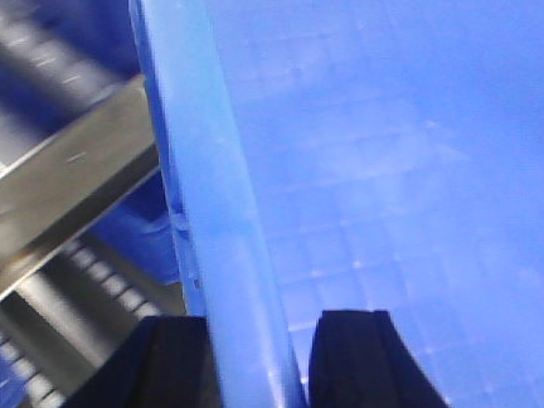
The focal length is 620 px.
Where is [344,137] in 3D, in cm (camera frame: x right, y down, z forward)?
(3.6, -3.3, 31.3)

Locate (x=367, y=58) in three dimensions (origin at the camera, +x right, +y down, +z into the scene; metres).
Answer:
(0.051, -0.079, 0.335)

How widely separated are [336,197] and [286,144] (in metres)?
0.036

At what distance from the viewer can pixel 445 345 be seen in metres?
0.282

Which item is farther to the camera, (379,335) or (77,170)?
(77,170)

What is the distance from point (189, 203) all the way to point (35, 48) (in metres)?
0.402

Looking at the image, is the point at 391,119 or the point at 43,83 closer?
the point at 391,119

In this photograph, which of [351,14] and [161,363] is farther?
[351,14]

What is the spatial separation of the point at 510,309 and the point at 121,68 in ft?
1.039

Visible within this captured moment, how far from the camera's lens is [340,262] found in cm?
28.9

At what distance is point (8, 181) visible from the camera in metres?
0.366

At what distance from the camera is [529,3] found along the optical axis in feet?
1.212

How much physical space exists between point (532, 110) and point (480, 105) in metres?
0.027

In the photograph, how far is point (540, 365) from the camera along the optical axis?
284mm

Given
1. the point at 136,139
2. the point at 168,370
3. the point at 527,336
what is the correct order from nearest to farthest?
1. the point at 168,370
2. the point at 527,336
3. the point at 136,139

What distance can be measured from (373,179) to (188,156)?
0.673 feet

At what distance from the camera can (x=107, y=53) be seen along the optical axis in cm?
45.5

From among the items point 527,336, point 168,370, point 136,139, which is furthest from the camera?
point 136,139

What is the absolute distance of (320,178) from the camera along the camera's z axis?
0.304 metres

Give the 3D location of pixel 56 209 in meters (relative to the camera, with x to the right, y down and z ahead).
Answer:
(-0.135, 0.003, 0.387)

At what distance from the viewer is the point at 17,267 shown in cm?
38.7

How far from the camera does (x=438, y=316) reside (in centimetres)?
28.7

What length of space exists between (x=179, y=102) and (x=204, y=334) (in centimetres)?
4.3
